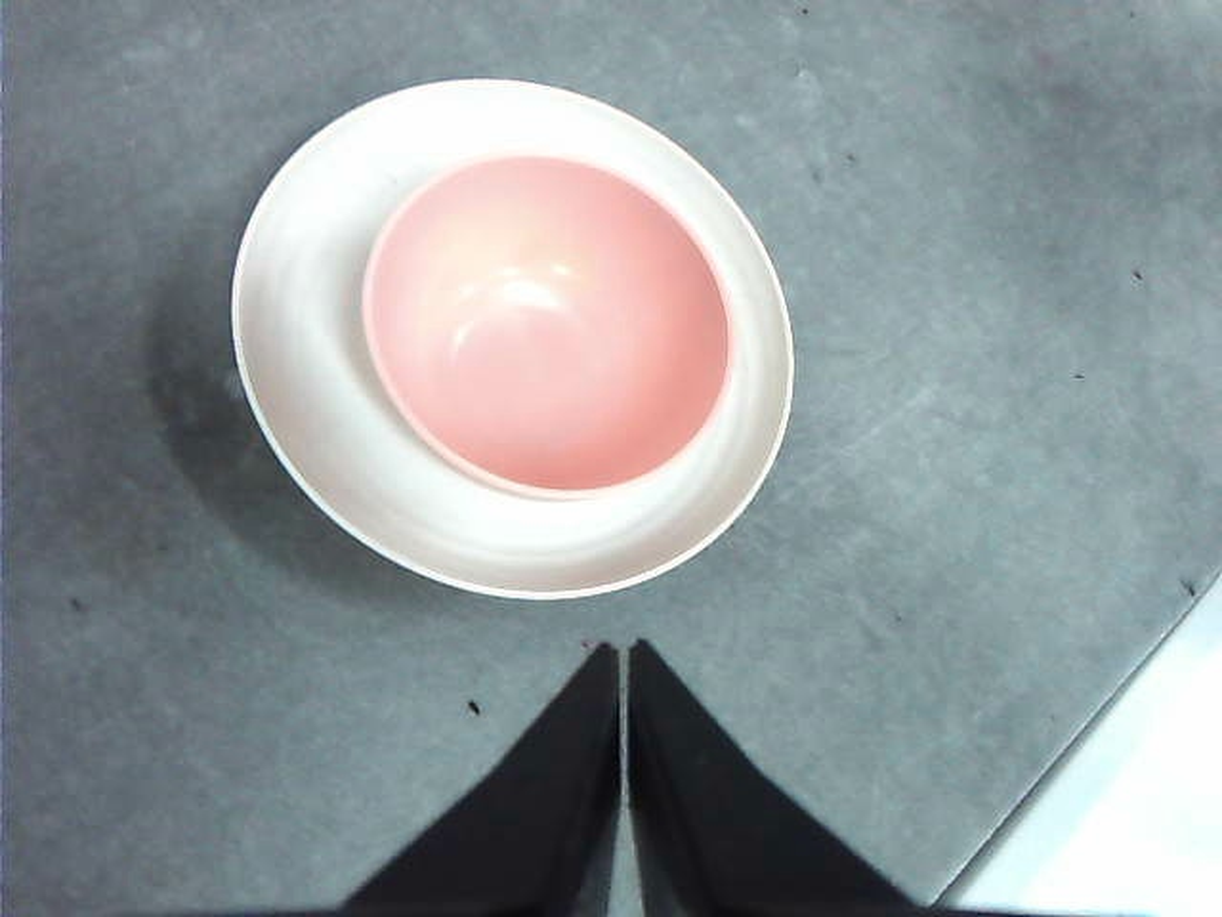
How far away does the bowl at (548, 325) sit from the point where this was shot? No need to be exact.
Depth: 33 cm.
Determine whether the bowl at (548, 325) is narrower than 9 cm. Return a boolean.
false
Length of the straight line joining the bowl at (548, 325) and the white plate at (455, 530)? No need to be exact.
About 9 cm apart.
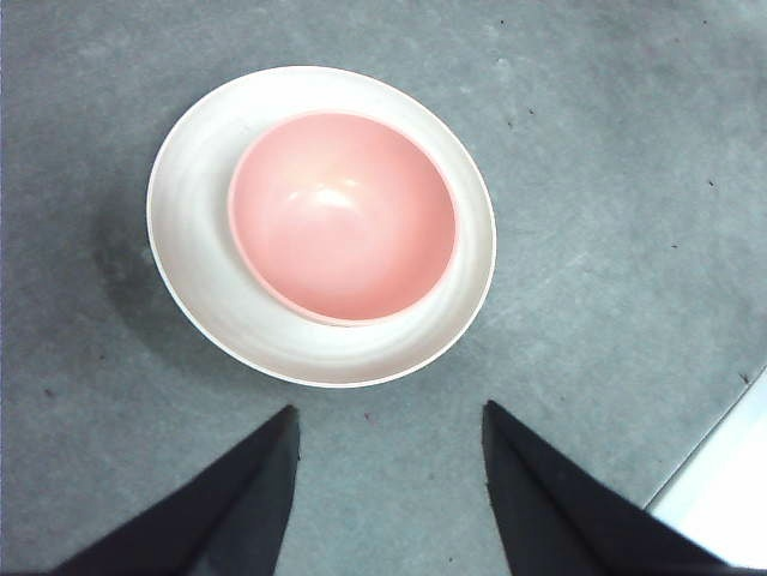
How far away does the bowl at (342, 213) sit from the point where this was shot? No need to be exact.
Depth: 34 cm.
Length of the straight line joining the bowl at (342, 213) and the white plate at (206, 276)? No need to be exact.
About 9 cm apart.
